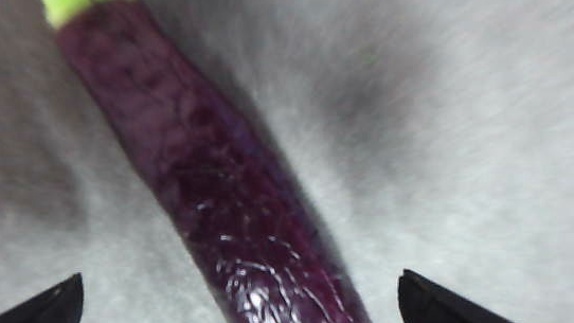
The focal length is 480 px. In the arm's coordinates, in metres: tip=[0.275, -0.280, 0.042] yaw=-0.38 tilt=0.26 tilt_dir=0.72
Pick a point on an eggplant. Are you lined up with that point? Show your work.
Eggplant: at (235, 245)
Where the gripper would land: (242, 288)
Offset right in the picture ≈ -0.002 m
Offset up in the picture ≈ 0.013 m
Picture right, in the arm's axes = (cos(yaw), sin(yaw)) = (cos(-0.38), sin(-0.38)) = (0.929, -0.371)
Picture up, in the arm's axes = (-sin(yaw), cos(yaw)) = (0.371, 0.929)
Move = offset right × picture right + offset up × picture up = -0.002 × (0.929, -0.371) + 0.013 × (0.371, 0.929) = (0.003, 0.013) m
Goal = tip + move = (0.275, -0.280) + (0.003, 0.013) = (0.278, -0.267) m
Length of the move = √(0.003² + 0.013²) = 0.013 m
Lined up (within 0.02 m)? 0.013 < 0.02, so yes
